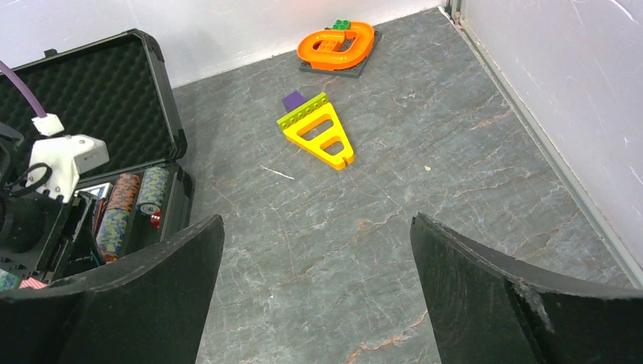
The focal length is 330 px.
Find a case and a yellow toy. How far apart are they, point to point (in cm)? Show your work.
Case: pixel (99, 83), depth ≈ 53.5 cm
Yellow toy: pixel (315, 111), depth ≈ 56.0 cm
Gap in the image plane ≈ 35.8 cm
Depth gap = 56.0 − 53.5 = 2.5 cm
Straight-line distance = √(gap in the image plane² + depth gap²) = √(35.8² + 2.5²) = 35.9 cm
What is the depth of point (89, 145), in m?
0.350
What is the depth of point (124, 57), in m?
0.520
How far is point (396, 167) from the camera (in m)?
0.481
